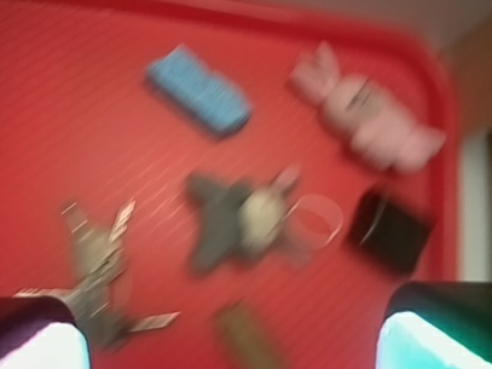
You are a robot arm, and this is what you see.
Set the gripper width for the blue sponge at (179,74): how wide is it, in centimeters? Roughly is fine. 3
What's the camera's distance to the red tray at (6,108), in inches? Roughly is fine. 10
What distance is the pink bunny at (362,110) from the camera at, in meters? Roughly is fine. 0.26
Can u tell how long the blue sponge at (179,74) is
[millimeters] 71
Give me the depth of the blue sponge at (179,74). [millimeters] 265
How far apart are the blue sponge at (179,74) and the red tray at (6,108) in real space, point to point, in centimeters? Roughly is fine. 12
